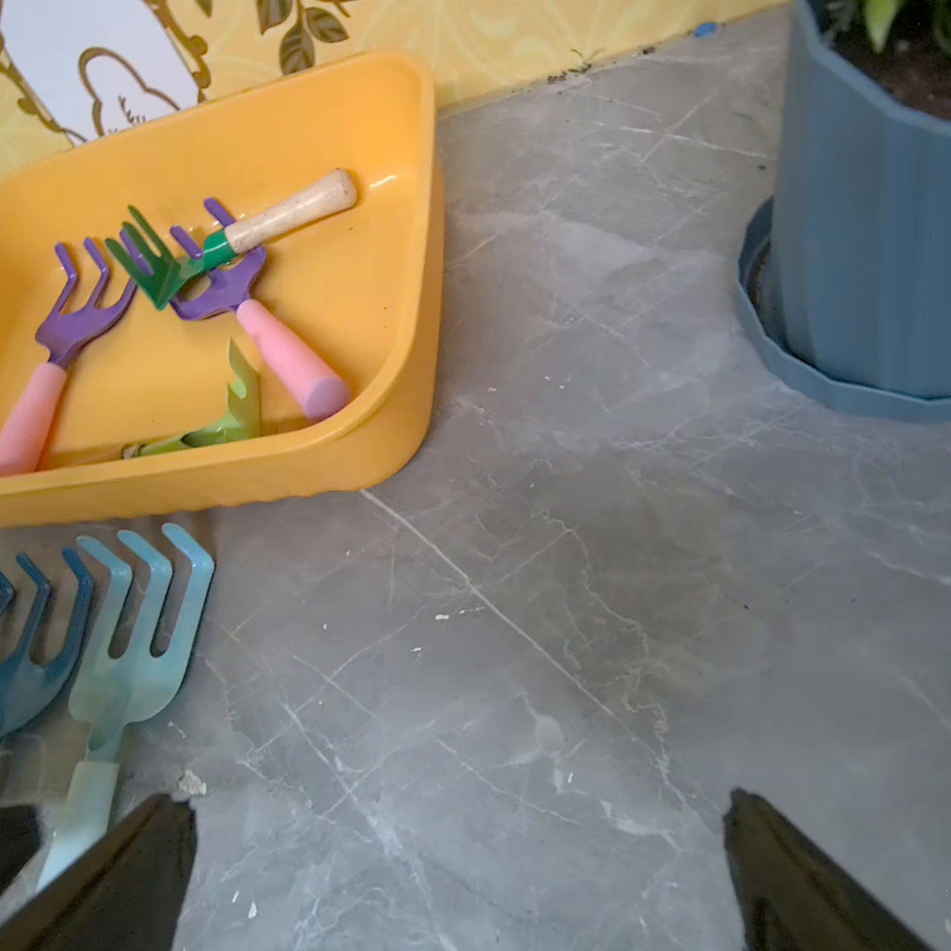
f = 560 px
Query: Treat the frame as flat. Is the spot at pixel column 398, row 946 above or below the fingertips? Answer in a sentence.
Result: The spot at pixel column 398, row 946 appears below the fingertips in the frame.
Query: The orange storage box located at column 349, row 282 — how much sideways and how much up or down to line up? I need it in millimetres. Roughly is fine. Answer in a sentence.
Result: Slide 58 mm left and 45 mm up.
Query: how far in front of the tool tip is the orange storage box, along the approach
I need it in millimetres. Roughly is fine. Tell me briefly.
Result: 317 mm from the fingertips.
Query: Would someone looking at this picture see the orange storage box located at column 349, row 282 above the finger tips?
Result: Yes.
